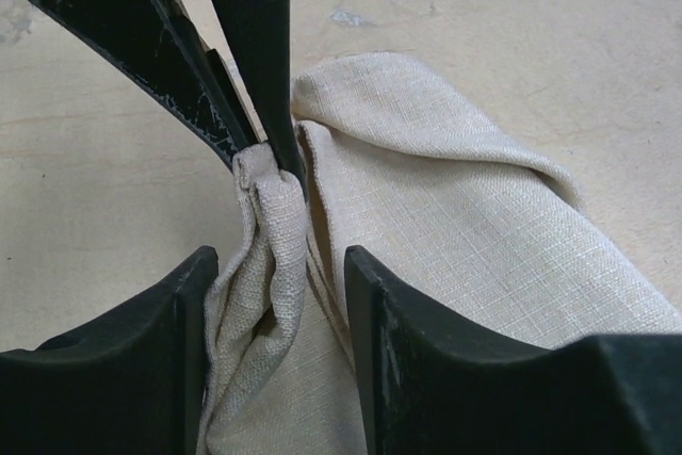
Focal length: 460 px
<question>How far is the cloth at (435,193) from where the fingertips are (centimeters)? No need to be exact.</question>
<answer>7 cm</answer>
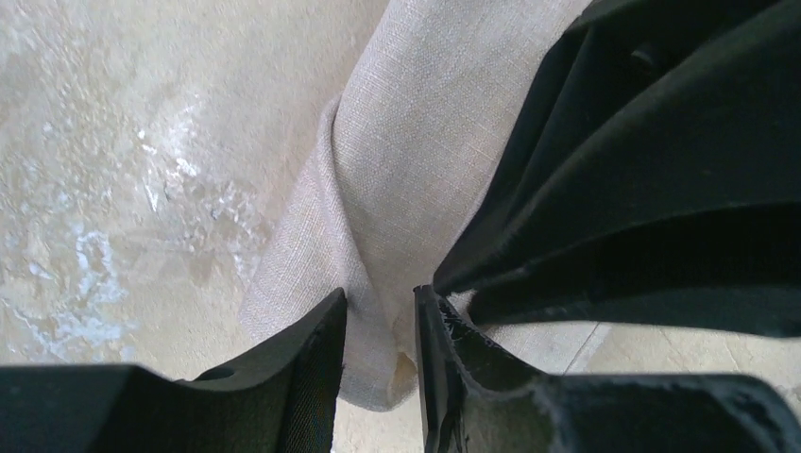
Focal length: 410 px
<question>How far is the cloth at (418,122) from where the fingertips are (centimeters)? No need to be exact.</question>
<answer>7 cm</answer>
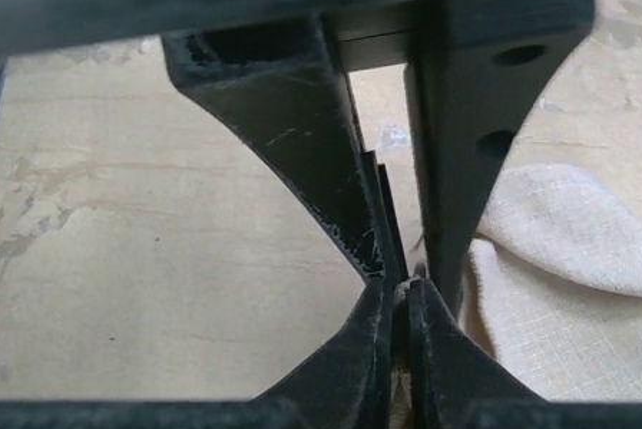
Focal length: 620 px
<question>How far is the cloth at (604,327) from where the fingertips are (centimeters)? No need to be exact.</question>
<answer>10 cm</answer>
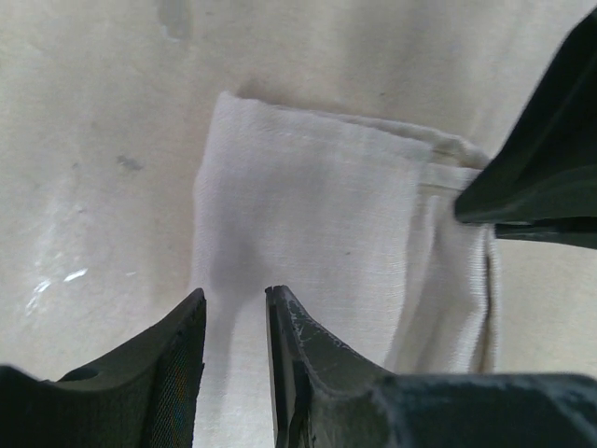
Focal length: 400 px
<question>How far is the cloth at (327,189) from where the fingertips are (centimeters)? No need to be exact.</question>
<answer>6 cm</answer>
